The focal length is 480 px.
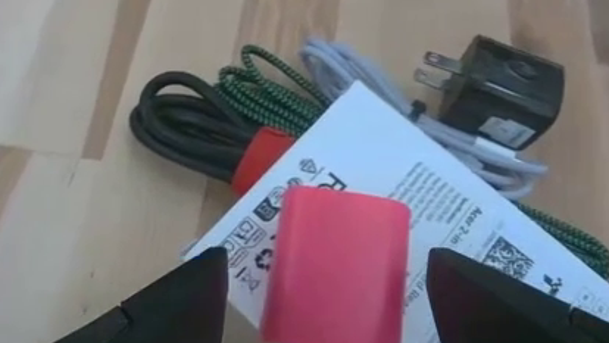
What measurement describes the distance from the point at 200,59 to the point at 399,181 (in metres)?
0.11

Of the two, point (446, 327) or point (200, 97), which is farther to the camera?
point (200, 97)

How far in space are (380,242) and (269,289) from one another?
0.03 metres

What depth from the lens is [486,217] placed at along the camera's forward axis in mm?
154

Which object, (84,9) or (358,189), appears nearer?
(358,189)

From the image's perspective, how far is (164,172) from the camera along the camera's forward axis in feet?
0.63

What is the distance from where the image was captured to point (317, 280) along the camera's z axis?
0.355 ft

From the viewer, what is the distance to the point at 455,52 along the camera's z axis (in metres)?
0.24

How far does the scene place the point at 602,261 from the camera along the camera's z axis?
0.18m

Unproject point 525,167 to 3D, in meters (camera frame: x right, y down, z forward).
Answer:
(0.086, -0.002, 0.189)

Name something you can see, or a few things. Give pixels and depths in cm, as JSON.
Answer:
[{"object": "red-pink plug", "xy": [333, 276], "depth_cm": 10.9}]

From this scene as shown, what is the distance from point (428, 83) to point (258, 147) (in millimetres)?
86

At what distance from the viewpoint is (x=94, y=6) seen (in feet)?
0.73

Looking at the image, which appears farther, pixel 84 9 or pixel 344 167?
pixel 84 9

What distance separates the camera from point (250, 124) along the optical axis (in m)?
0.19

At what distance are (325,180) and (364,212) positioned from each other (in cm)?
3.9

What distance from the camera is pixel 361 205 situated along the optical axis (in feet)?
0.38

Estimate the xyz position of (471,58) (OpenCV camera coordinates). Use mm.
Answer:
(67, -46, 197)
